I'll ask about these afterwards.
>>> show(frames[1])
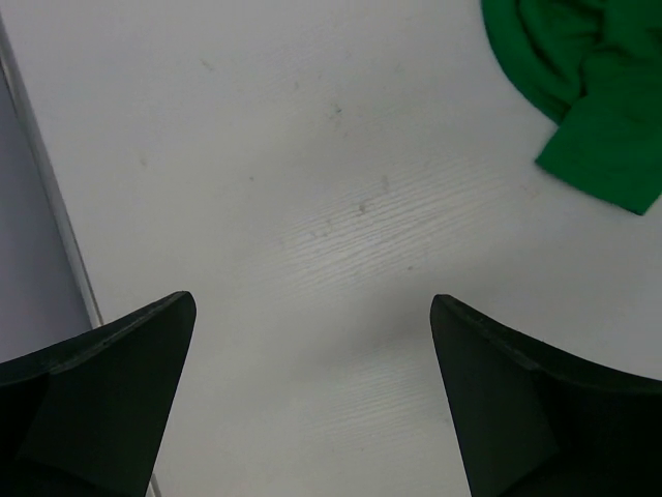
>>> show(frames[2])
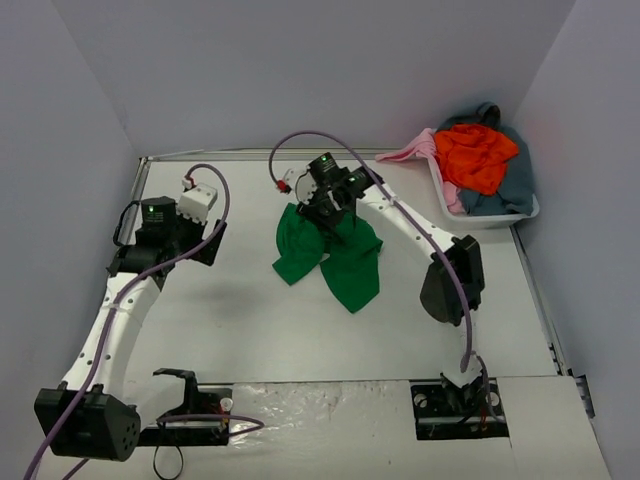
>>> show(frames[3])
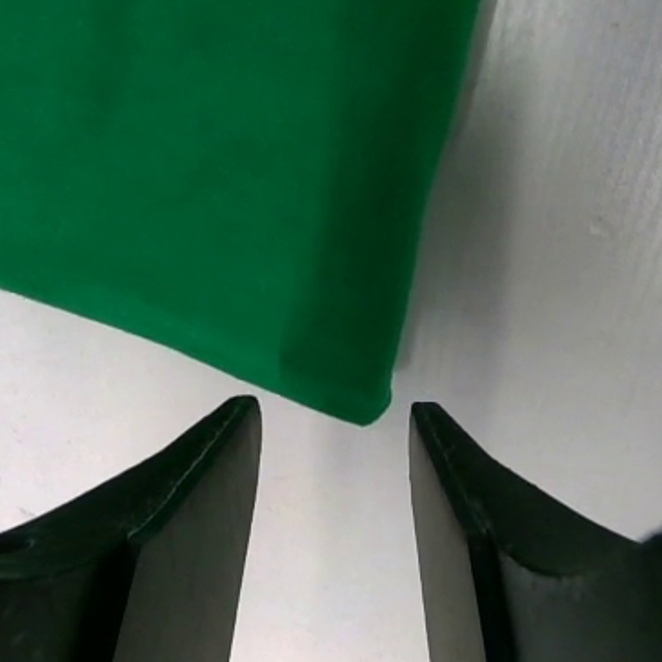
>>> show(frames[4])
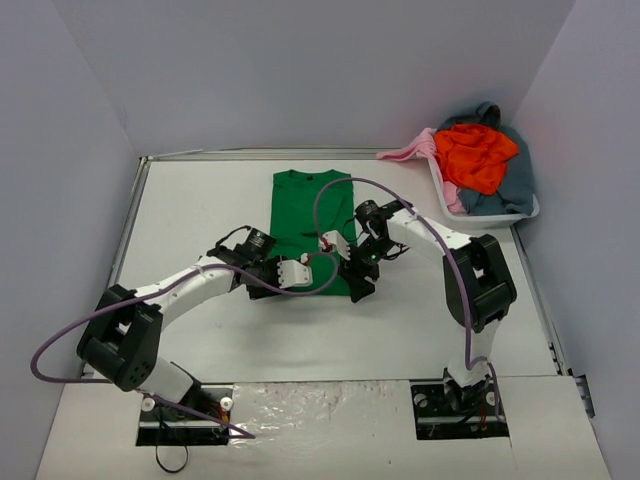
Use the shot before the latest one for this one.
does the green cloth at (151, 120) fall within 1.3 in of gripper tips no
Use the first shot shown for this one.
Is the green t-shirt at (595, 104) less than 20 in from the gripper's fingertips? yes
